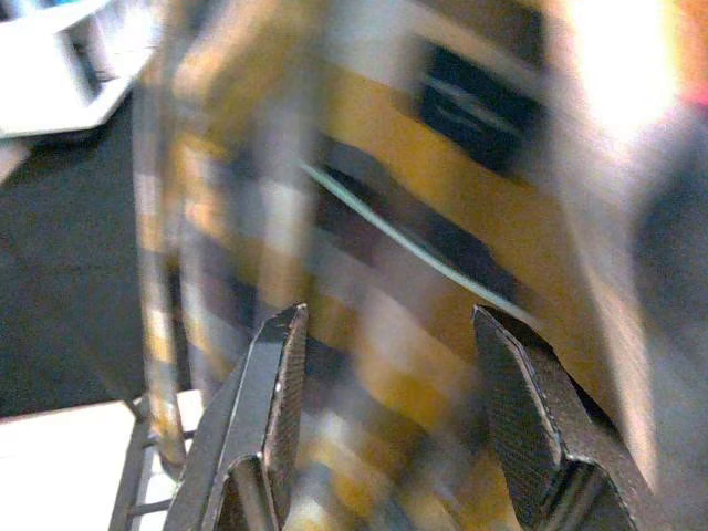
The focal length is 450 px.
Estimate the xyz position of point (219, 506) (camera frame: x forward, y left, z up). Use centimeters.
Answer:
(6.3, 1.9, -3.5)

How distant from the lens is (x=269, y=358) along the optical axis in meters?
0.08

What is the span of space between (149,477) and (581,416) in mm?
932

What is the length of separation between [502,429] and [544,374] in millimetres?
16

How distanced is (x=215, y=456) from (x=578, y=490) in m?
0.06

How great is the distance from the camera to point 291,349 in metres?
0.09

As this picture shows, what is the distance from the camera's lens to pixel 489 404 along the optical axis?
9.7 cm

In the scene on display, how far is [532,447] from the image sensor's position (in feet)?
0.24

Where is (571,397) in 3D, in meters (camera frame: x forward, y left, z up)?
(0.075, -0.037, -0.024)

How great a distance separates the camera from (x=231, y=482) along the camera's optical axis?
6.5cm

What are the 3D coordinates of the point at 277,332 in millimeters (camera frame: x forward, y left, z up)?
(90, 16, -15)

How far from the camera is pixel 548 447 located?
0.07 meters

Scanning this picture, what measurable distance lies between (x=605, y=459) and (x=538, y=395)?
0.042 ft

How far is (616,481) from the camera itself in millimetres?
64

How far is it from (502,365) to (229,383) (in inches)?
2.08

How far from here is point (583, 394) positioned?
0.08 meters

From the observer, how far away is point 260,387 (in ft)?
0.25
